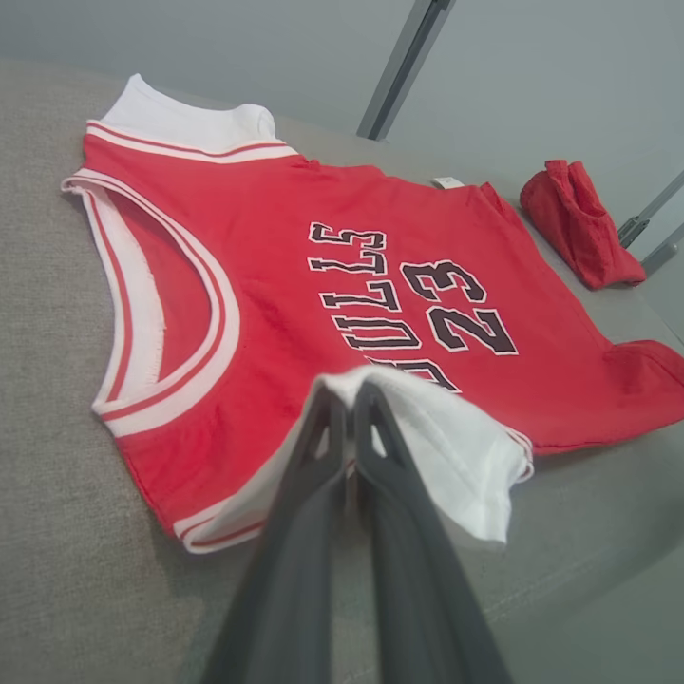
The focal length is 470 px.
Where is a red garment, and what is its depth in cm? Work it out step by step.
Pixel: (559, 198)
Endpoints: (544, 171), (608, 283)
Span in the image = √((608 − 544)² + (283 − 171)²) = 129 px
True span ≈ 15.1 cm
Distance from the camera = focal length × true span / span in the image = 470 × 15.1 / 129 = 55.0 cm
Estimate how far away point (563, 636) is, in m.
0.268
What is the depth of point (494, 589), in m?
0.259
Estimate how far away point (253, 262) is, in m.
0.284
